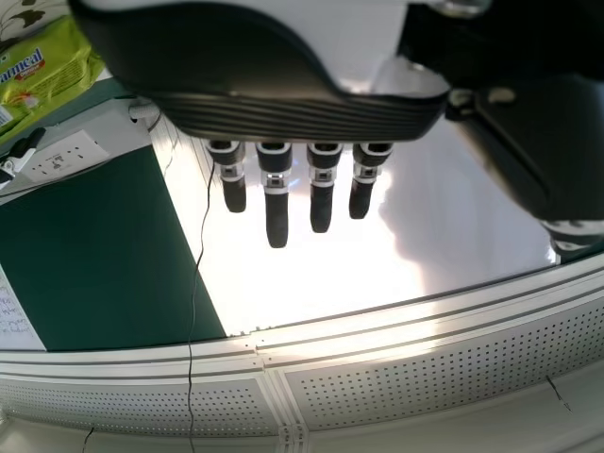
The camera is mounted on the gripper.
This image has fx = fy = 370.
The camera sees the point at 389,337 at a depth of 29.0 in.
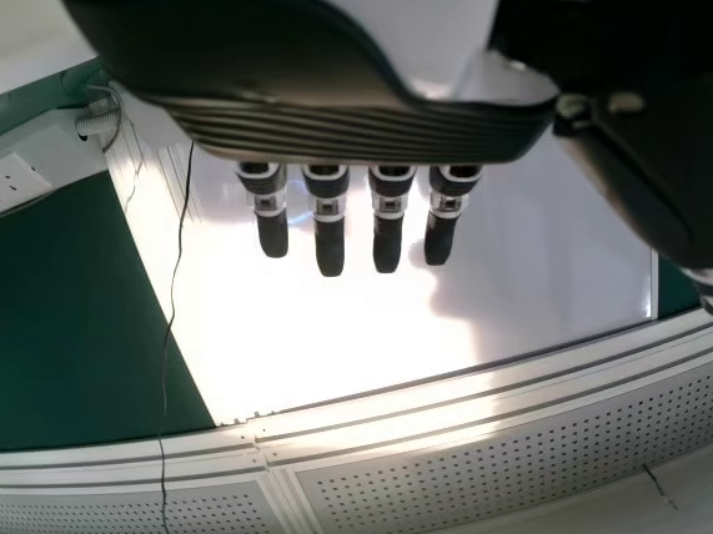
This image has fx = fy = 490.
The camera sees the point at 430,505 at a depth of 32.6 in.
